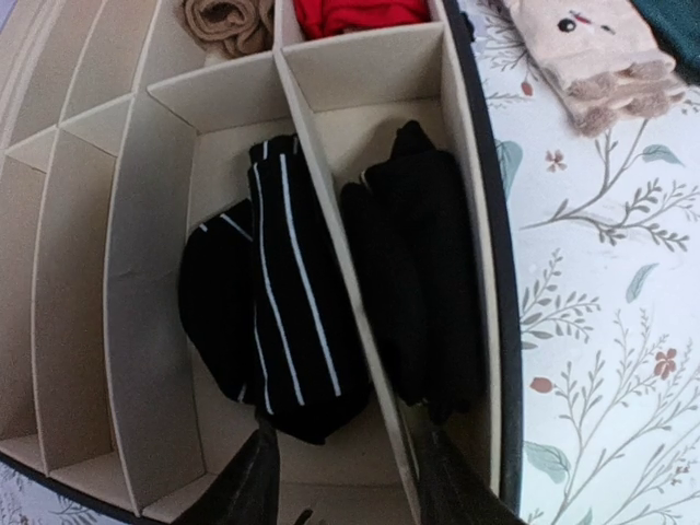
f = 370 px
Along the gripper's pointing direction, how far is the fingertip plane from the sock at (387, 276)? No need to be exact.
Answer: 3 cm.
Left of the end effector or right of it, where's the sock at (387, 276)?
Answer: Right.
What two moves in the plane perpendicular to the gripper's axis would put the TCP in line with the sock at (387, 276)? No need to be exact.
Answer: Right 1 cm, up 4 cm.
